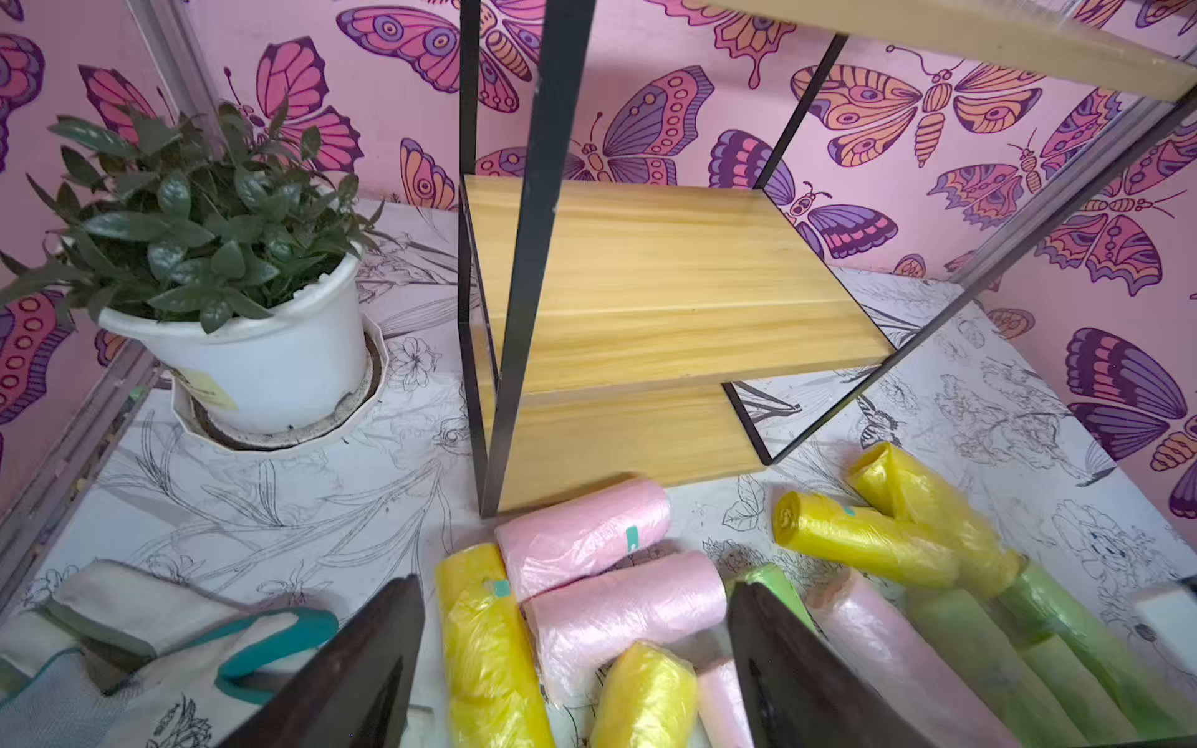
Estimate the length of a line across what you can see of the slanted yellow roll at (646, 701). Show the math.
Real size ~ 6.0 cm
Edges: (603, 690), (696, 715)
Size in pixels = sqrt((696 - 603)**2 + (715 - 690)**2) = 96 px
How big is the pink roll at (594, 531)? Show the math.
Real size ~ 13.7 cm
Edges: (505, 565), (669, 503)
Size in pixels = sqrt((669 - 505)**2 + (565 - 503)**2) = 175 px
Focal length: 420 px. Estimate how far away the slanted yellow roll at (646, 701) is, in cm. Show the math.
Depth = focal length * real size / size in pixels = 420 * 6.0 / 96 = 26.2 cm
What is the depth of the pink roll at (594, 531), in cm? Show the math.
Depth = focal length * real size / size in pixels = 420 * 13.7 / 175 = 32.9 cm
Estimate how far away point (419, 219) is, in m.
0.556
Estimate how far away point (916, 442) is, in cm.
50.9
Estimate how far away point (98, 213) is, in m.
0.204
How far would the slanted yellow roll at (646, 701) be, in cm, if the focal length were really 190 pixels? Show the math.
Depth = focal length * real size / size in pixels = 190 * 6.0 / 96 = 11.9 cm
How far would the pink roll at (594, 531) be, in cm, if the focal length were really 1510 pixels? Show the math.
Depth = focal length * real size / size in pixels = 1510 * 13.7 / 175 = 118.2 cm
